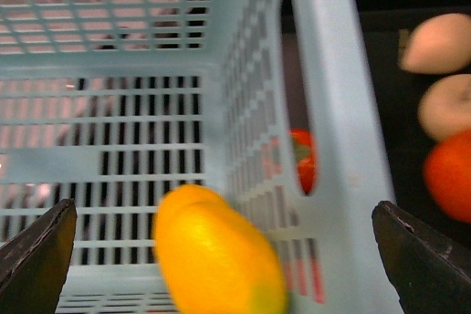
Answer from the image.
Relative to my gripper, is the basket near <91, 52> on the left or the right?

left

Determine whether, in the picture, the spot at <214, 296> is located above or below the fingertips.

below

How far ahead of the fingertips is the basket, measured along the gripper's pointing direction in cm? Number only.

25.3

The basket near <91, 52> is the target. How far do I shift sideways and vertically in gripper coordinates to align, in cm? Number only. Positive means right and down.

[-10.2, 3.5]

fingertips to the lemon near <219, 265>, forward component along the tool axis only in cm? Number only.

5.7

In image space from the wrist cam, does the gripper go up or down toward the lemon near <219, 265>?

down

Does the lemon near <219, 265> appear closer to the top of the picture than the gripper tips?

no

